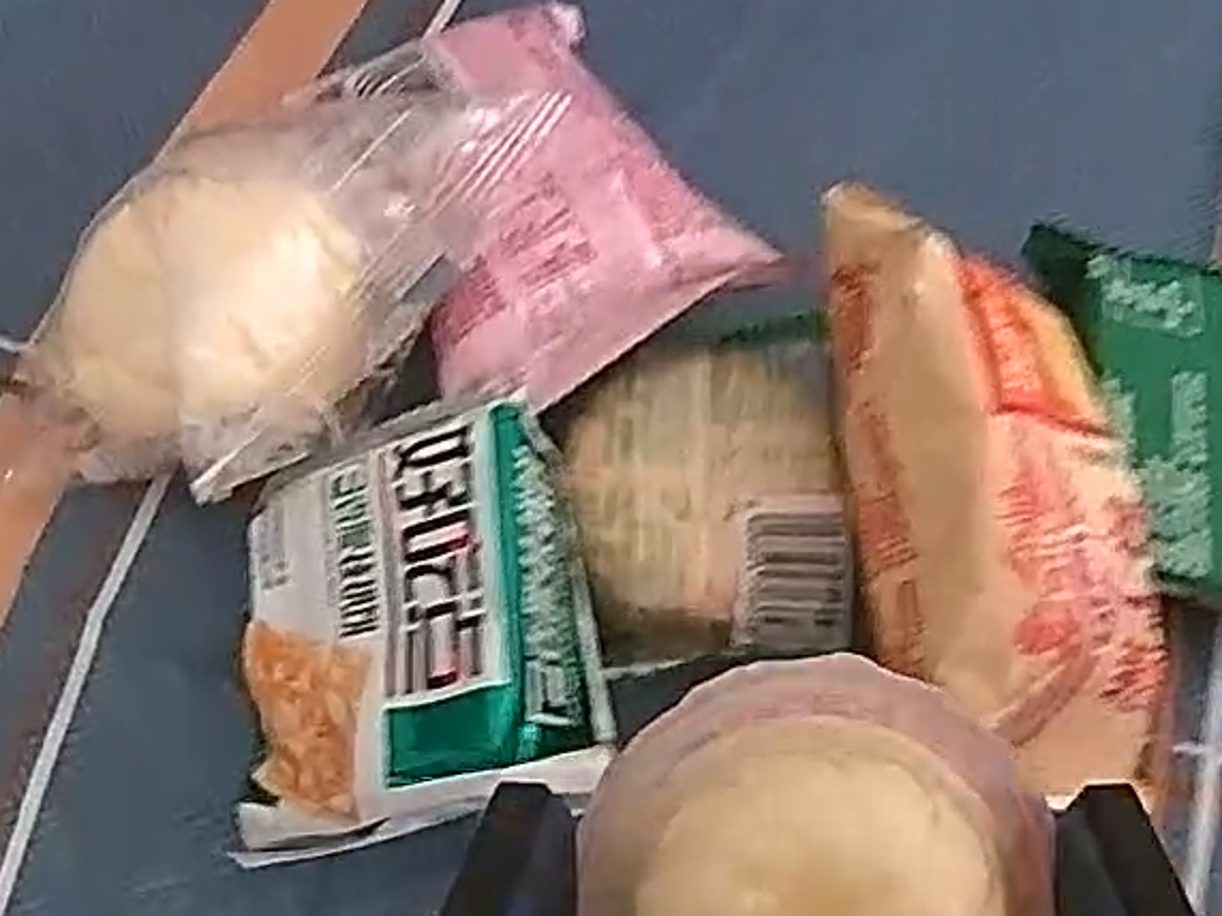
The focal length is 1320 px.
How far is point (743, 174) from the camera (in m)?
0.274
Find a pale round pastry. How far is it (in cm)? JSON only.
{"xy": [814, 908], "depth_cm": 9.4}
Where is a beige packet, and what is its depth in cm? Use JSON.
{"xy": [1004, 551], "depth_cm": 18.8}
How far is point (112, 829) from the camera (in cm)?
19.7
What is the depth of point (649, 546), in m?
0.215
